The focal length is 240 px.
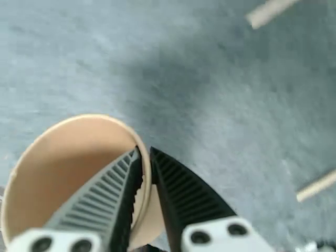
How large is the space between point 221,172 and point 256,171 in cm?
3.1

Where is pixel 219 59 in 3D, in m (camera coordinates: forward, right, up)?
(0.181, 0.040, 0.052)

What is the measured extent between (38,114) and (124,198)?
0.152 m

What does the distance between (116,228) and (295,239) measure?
0.228 meters

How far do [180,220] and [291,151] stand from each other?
0.526 feet

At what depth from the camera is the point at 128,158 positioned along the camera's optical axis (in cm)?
12.0

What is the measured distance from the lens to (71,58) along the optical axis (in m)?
0.186

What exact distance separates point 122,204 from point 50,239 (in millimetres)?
26

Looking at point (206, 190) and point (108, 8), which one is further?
point (108, 8)

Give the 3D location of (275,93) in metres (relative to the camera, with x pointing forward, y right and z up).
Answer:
(0.188, 0.085, 0.027)

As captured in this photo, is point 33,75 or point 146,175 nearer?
point 146,175

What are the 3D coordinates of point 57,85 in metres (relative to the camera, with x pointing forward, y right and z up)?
(0.195, -0.090, 0.034)

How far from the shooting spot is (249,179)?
217 millimetres

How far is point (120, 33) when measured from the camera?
178mm

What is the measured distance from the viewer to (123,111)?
0.200 m

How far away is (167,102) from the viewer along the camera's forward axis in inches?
7.68

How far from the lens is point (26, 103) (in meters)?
0.202

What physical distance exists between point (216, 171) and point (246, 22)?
12.4 cm

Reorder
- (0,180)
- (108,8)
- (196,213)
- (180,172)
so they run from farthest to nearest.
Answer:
(0,180) → (108,8) → (180,172) → (196,213)

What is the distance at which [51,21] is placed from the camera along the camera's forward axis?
177 millimetres

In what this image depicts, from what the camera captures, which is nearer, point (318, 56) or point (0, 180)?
point (318, 56)

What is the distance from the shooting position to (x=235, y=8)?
0.548ft

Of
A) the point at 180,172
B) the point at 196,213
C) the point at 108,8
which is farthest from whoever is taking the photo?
the point at 108,8
